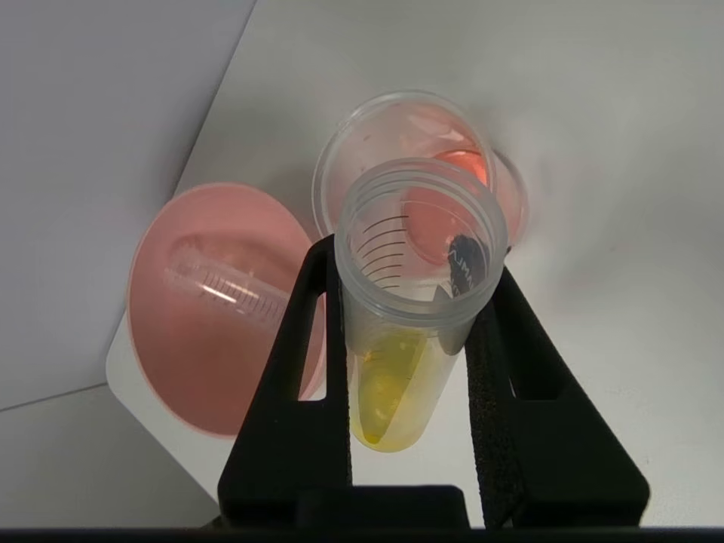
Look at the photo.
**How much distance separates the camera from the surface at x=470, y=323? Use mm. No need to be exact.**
101 mm

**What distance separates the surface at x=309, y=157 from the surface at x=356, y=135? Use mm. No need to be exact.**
132 mm

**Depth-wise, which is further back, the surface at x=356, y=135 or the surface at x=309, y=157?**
the surface at x=309, y=157

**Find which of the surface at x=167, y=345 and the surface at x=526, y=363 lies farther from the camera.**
the surface at x=167, y=345

